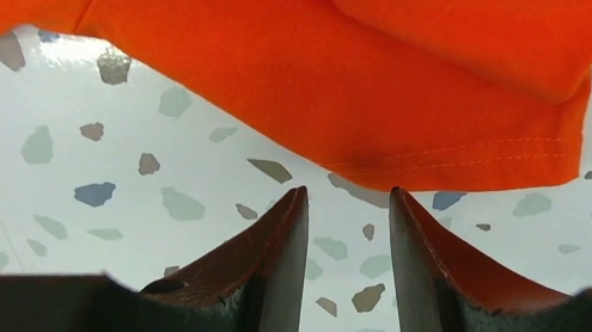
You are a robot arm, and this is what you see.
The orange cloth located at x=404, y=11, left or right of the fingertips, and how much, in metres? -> 0.018 m to the right
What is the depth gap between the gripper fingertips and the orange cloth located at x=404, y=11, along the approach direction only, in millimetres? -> 41 mm
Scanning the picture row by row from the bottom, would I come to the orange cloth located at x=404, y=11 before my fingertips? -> no
